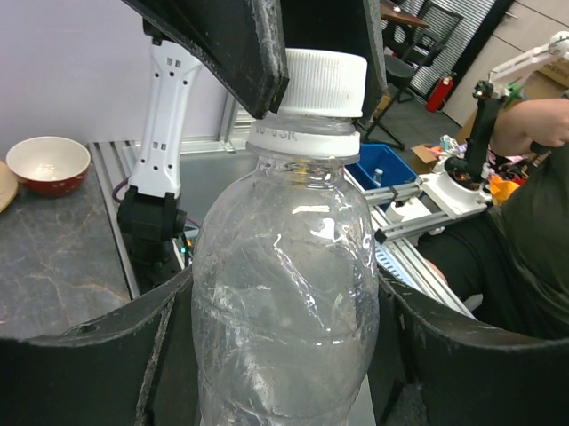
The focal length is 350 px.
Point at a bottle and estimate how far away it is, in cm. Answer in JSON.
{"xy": [285, 310], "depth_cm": 8.6}
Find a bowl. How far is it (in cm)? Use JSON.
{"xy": [50, 164], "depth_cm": 60.2}
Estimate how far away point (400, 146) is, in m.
3.027
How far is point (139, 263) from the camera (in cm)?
54.5
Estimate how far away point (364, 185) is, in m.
1.605
